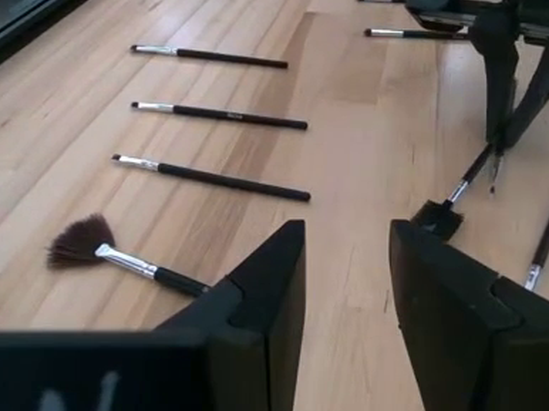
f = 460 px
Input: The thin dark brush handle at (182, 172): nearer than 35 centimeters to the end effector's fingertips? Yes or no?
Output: Yes.
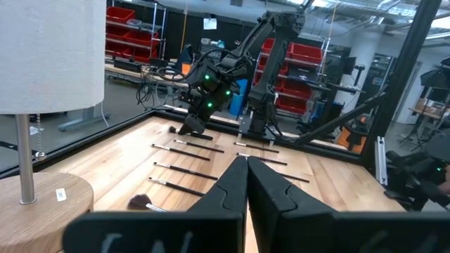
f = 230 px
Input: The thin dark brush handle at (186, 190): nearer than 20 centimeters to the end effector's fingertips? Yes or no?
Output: No.
